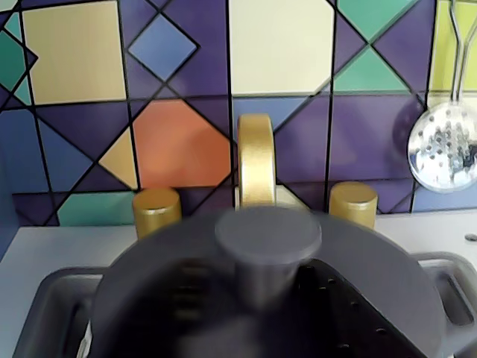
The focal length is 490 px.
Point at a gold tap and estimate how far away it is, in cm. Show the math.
Pixel: (255, 160)
Endpoints: (237, 160), (274, 159)
Size in pixels = sqrt((274 - 237)^2 + (160 - 159)^2) = 37 px
Physical size ≈ 1.7 cm
Distance from the camera = focal length * physical size / size in pixels = 490 * 1.7 / 37 = 22.5 cm
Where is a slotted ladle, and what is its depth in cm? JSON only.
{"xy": [443, 145], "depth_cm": 28.7}
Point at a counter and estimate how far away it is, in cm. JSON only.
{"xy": [52, 250], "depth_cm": 32.5}
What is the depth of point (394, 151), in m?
0.314
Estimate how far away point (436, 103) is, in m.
0.298
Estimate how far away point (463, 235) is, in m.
0.312
